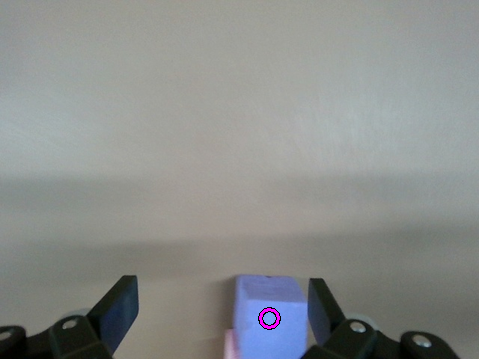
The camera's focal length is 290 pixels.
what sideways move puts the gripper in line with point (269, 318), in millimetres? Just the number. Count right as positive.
34
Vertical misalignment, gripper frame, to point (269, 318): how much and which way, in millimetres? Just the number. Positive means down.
62
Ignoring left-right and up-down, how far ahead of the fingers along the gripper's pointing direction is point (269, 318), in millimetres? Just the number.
80
